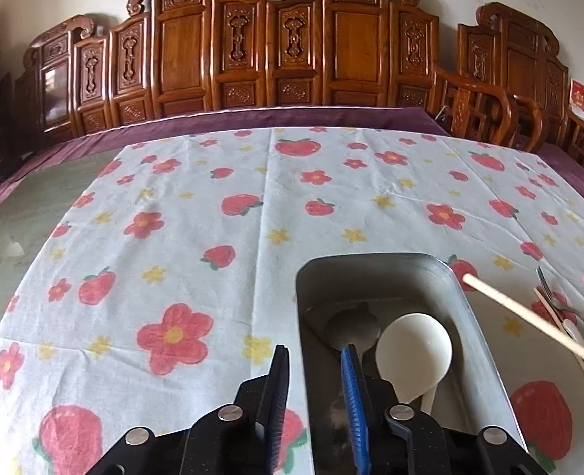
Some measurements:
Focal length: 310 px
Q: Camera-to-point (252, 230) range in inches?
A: 13.5
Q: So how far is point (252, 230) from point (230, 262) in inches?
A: 2.1
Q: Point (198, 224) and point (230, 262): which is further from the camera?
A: point (198, 224)
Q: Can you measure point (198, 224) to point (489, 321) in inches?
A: 13.0
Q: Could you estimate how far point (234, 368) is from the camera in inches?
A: 8.4
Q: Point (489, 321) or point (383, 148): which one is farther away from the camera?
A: point (383, 148)
